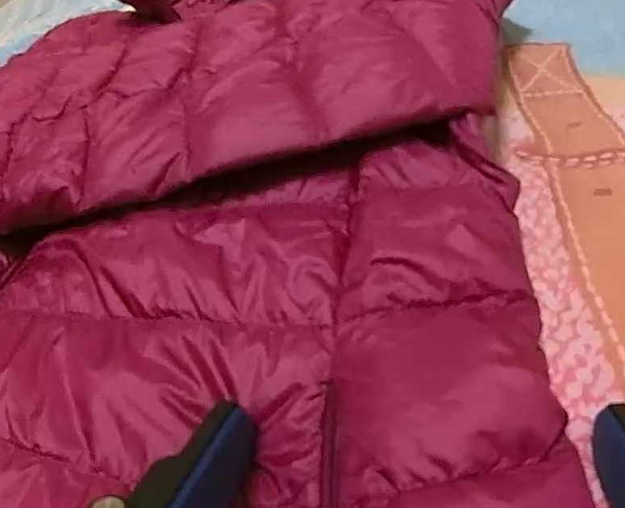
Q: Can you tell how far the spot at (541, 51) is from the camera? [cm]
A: 26.3
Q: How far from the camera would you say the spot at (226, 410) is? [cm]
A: 10.0
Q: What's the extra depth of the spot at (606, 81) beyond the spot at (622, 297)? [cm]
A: 9.9
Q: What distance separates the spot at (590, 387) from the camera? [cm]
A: 11.1
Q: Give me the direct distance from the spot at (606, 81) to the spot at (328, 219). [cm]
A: 19.2
